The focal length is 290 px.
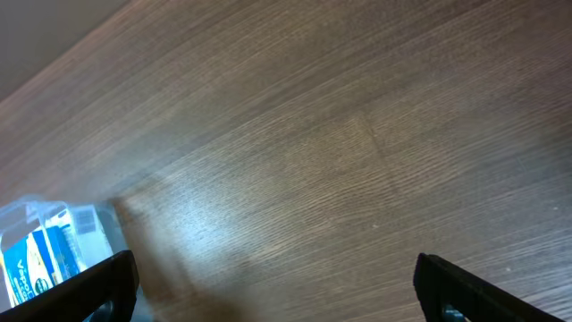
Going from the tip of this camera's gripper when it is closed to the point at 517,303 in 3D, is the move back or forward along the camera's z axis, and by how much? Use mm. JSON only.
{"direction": "back", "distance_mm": 33}

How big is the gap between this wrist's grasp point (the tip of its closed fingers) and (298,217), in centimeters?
22.4

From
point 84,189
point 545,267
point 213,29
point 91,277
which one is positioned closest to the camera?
point 91,277

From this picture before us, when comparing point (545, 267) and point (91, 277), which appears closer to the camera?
point (91, 277)

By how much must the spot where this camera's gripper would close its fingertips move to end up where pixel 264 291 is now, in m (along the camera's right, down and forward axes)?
(-0.021, 0.111, 0.226)

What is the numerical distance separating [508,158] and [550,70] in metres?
0.088

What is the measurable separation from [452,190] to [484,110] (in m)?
0.083

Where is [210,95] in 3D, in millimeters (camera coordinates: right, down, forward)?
(-89, -79, 354)

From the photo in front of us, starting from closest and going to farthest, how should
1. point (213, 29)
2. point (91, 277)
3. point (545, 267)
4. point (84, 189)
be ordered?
point (91, 277) < point (545, 267) < point (213, 29) < point (84, 189)

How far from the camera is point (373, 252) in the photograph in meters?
0.294

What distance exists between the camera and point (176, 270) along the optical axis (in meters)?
0.352

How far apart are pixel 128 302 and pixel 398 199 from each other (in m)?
0.259

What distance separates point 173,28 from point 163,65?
51 mm

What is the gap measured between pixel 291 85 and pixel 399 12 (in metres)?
0.134

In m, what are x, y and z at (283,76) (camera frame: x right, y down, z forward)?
(0.000, -0.095, 0.330)

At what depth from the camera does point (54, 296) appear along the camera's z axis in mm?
63

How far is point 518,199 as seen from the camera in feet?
0.862

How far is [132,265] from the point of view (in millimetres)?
92

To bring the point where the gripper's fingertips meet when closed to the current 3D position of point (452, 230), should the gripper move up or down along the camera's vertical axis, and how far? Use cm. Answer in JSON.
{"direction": "down", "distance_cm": 3.3}

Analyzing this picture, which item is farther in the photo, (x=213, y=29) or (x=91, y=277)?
(x=213, y=29)

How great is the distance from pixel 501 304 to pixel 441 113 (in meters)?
0.260

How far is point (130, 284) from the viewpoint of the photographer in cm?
8.9

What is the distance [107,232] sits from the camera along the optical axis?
359mm

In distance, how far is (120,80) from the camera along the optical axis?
1.287ft

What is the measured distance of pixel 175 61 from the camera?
370 millimetres

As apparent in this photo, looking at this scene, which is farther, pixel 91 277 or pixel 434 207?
pixel 434 207

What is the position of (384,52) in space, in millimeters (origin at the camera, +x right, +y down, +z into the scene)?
(106, -112, 302)
